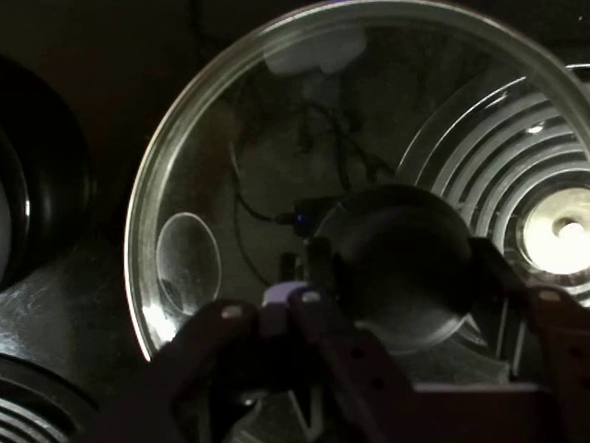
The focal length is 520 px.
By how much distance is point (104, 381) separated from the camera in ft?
1.268

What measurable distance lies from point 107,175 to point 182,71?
83 mm

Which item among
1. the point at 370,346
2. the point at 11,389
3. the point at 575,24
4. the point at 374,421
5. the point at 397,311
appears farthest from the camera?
the point at 11,389

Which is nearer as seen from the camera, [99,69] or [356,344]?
[356,344]

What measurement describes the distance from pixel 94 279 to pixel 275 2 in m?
0.217

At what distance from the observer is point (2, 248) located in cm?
31.5

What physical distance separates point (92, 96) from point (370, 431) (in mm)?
304

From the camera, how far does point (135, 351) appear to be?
1.241 ft

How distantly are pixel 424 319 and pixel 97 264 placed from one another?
268 mm

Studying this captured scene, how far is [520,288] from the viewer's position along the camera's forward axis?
134 millimetres

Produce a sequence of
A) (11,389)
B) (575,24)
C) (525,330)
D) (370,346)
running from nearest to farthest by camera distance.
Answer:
1. (370,346)
2. (525,330)
3. (575,24)
4. (11,389)

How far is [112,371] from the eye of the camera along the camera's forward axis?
1.260 ft

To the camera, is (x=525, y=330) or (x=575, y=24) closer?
(x=525, y=330)

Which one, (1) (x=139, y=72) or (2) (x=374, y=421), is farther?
(1) (x=139, y=72)

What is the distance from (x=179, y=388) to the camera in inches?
3.73

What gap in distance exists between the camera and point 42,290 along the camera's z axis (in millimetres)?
366

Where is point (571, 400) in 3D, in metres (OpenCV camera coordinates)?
(0.045, 0.029, 0.084)

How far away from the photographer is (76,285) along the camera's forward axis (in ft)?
1.196

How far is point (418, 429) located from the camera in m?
0.076

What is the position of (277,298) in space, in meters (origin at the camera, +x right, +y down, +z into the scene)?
(-0.004, 0.020, 0.137)

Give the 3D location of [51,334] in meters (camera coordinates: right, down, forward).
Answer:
(-0.173, 0.080, 0.375)

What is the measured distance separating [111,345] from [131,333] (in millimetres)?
19
